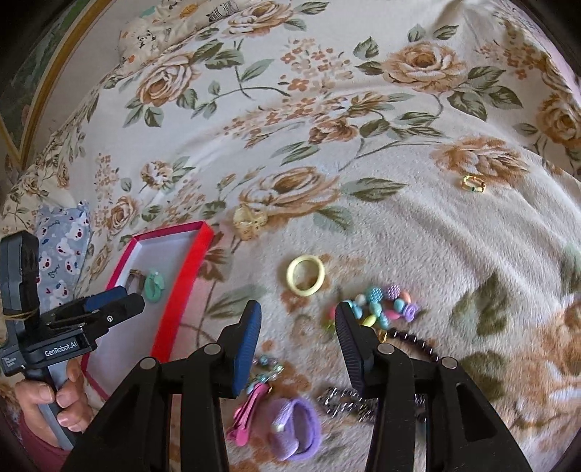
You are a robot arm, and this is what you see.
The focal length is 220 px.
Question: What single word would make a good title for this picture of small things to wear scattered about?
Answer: Accessories

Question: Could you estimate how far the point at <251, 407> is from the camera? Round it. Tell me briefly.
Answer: It's about 5 inches away.

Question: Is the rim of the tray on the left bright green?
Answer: No, it's red and pink

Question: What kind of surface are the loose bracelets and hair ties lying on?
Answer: a floral bedspread

